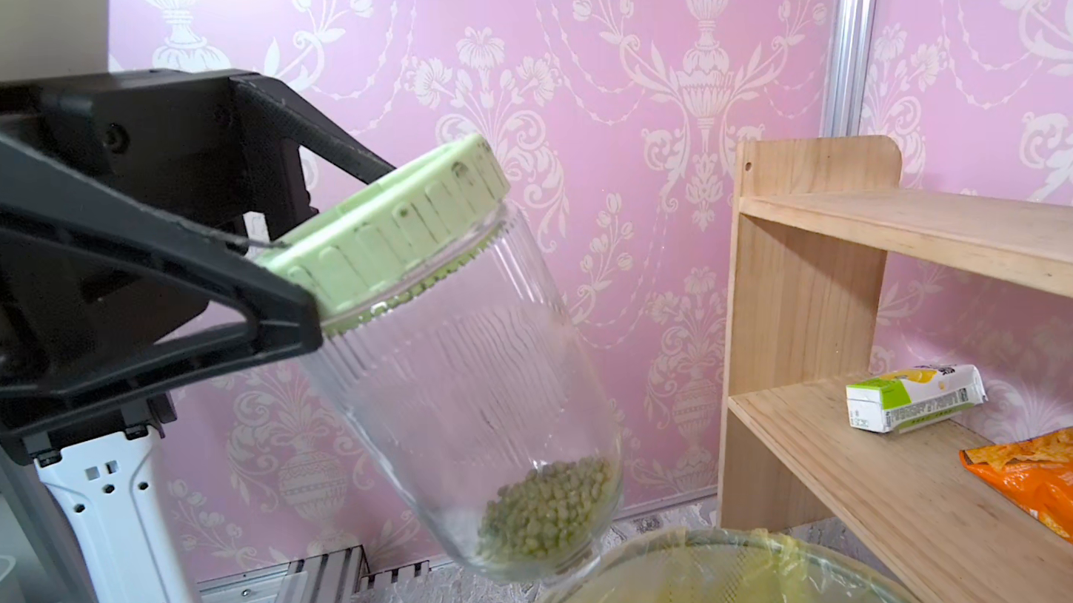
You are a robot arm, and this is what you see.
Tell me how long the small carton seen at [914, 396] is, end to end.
My estimate is 0.148 m.
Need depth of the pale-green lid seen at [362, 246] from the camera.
Its depth is about 0.116 m.
